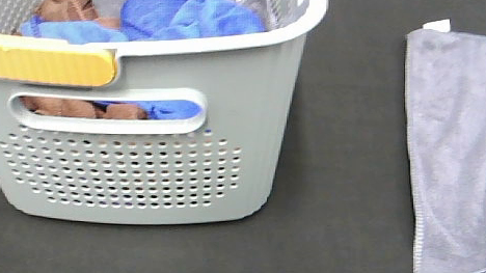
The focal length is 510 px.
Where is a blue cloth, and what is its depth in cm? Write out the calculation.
Pixel: (164, 8)
Opposite edges: (123, 8), (245, 8)
Size in the image = 245 - 123 = 122 px
Actual size ~ 12.3 cm
Distance = focal length * actual size / size in the image = 510 * 12.3 / 122 = 51.4 cm
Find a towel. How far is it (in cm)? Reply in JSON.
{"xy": [470, 83], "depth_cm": 54.6}
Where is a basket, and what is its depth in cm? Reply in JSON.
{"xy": [204, 167], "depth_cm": 36.5}
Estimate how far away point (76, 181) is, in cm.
37.9
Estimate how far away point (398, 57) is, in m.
0.58
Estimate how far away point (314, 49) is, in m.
0.59
